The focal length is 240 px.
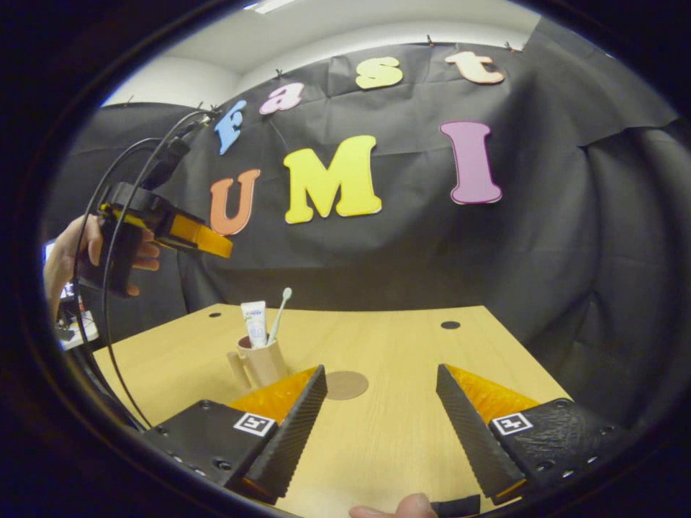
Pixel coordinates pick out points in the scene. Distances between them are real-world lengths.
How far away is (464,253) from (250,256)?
2.501ft

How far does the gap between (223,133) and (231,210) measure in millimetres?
628

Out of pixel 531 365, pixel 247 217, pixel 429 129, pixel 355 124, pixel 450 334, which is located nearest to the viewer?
pixel 531 365

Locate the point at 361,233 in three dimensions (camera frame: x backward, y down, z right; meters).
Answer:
(-0.712, -0.090, 0.049)

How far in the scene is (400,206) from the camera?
659 mm

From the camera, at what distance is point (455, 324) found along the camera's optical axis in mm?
546

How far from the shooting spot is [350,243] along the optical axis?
0.72m

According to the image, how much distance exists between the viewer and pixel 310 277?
30.94 inches

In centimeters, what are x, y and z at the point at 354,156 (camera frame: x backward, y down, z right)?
(-71.7, -39.5, 1.8)

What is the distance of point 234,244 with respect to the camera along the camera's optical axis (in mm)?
896

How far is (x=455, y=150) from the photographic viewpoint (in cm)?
55.9

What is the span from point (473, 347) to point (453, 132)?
68.4cm

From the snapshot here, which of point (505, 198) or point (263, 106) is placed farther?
point (263, 106)

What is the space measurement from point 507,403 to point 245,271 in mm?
930

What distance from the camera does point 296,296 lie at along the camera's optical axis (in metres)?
0.82

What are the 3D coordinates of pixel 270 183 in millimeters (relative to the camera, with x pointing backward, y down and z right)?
(-845, -336, -308)

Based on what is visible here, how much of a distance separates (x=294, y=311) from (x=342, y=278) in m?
0.24

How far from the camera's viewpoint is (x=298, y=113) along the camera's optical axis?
820 mm

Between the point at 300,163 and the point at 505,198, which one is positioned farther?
the point at 300,163

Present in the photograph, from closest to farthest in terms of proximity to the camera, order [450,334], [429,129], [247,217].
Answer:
[450,334] → [429,129] → [247,217]

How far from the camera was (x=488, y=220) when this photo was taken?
0.56 metres

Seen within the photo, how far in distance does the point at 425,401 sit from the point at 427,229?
1.691ft

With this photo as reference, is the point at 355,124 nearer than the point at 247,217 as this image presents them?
Yes
